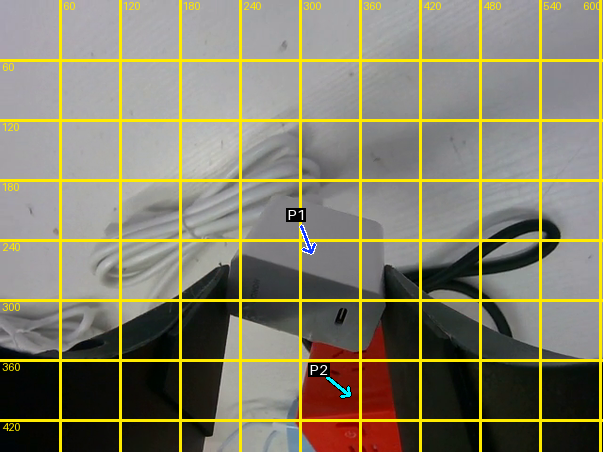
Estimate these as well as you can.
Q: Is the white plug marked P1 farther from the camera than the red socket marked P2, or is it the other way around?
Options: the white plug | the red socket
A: the red socket
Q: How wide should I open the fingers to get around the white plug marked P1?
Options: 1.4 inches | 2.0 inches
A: 2.0 inches
